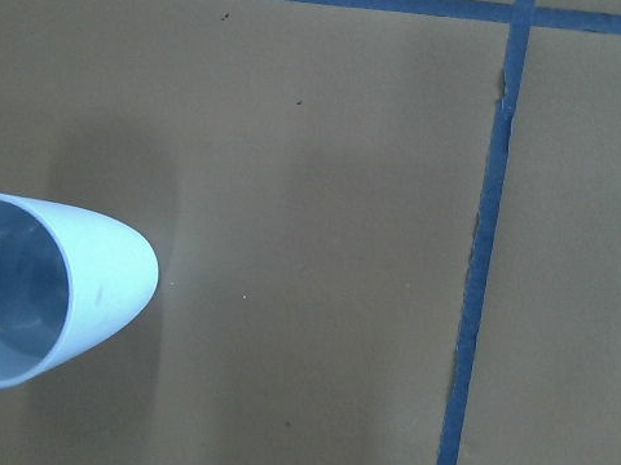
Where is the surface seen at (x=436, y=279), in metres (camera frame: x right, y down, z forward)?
(0.066, 0.025, 0.313)

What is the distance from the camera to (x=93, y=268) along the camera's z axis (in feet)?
0.836

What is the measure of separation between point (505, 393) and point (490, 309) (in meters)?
0.044

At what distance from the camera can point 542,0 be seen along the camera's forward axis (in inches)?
11.88

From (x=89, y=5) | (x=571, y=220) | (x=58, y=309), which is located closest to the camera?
(x=571, y=220)

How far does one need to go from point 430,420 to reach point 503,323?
0.064m

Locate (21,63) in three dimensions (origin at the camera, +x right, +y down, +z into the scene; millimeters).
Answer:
(-169, -99, 354)

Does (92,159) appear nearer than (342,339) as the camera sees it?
No

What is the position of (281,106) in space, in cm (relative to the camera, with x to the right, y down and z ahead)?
(-1.6, -6.9, 32.6)

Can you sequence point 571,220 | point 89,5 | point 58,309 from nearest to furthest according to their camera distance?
1. point 571,220
2. point 58,309
3. point 89,5

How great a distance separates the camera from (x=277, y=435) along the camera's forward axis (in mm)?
329

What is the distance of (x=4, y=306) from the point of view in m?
0.299

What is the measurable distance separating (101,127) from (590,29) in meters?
0.269

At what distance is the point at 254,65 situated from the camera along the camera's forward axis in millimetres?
329

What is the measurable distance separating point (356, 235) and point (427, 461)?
0.125m

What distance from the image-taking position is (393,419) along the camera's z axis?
1.041ft

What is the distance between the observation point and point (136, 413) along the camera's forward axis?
1.126 feet

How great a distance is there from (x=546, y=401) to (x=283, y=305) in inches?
5.71

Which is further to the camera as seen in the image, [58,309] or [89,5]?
[89,5]

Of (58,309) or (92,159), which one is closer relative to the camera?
(58,309)

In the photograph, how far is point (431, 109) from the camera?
31.2 centimetres

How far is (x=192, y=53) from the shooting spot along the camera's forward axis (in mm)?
335

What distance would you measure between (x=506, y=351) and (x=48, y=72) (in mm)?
300
